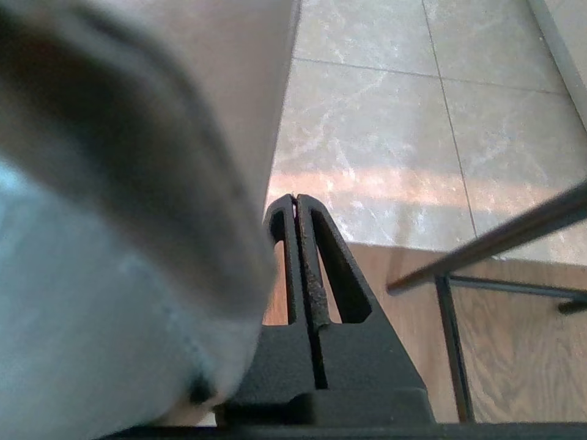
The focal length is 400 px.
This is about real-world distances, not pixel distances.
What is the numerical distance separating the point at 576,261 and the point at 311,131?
2.350 feet

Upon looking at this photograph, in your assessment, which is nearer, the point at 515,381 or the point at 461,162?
the point at 515,381

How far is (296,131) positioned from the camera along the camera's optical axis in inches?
41.18

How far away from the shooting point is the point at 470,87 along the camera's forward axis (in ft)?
4.102

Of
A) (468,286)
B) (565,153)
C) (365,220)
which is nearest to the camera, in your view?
(468,286)

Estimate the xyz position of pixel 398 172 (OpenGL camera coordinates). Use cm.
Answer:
(26.8, 12.4, -103.9)

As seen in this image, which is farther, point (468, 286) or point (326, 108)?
point (326, 108)

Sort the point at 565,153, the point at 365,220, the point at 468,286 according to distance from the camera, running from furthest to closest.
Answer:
the point at 565,153
the point at 365,220
the point at 468,286

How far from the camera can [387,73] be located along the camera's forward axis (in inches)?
47.99

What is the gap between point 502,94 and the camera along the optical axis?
1258 mm

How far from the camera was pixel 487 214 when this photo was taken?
3.332ft

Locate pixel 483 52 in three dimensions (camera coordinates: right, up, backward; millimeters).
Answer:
(625, 556, -1348)

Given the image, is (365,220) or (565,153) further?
(565,153)

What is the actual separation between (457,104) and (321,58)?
42.5 cm

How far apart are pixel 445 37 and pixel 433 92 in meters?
0.284

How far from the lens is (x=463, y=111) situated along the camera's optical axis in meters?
1.192

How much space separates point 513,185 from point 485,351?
0.468 m

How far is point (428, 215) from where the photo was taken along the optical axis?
38.81 inches

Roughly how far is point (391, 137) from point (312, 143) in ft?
0.737

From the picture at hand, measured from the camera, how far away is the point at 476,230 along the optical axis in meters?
0.988

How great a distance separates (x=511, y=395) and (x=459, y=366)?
27.7cm

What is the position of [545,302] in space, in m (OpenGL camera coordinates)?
(0.563, -0.186, -0.921)

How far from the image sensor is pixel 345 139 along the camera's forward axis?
1060 millimetres
